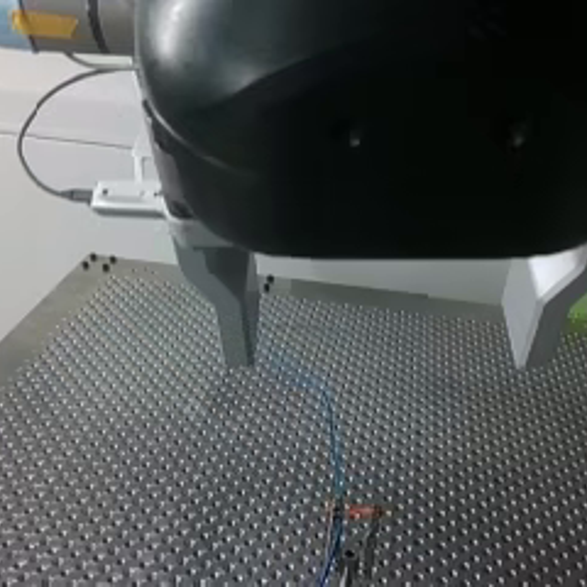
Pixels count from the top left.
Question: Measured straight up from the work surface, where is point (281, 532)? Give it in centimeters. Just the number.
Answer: 0.0

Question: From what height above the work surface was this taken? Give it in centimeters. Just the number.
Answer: 51.3

